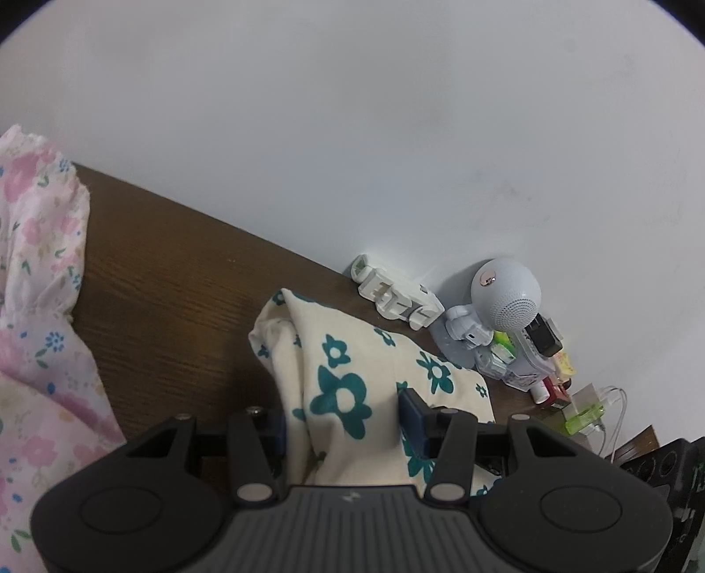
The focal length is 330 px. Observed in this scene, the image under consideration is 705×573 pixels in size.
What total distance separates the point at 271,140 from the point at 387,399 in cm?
21.1

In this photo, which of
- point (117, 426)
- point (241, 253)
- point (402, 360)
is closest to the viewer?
point (117, 426)

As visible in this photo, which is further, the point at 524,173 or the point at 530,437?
the point at 524,173

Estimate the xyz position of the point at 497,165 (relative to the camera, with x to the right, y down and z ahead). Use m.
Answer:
(0.137, -0.146, 0.265)

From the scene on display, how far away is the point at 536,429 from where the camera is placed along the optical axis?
0.082 metres

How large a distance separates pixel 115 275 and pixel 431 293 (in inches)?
12.15

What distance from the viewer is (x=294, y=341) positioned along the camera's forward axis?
13.8cm

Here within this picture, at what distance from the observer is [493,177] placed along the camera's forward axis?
274 mm

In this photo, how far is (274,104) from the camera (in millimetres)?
204

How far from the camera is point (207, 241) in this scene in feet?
0.750

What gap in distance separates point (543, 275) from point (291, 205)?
33.0cm

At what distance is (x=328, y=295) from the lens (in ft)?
0.939

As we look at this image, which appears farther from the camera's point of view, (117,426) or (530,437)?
(117,426)

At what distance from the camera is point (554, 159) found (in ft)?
0.850

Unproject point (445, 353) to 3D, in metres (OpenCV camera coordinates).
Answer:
(0.105, 0.039, 0.360)

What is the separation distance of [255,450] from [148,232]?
19.2cm

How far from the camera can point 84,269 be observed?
144mm

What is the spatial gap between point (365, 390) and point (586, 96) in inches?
13.44

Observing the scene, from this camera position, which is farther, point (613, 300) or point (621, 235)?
point (613, 300)

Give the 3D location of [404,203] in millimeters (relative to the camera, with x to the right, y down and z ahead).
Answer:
(48, -107, 288)

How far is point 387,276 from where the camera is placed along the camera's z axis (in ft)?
1.033

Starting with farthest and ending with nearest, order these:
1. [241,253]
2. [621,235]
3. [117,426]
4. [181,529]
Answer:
[621,235] > [241,253] > [117,426] > [181,529]

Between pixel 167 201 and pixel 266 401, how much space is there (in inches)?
7.09
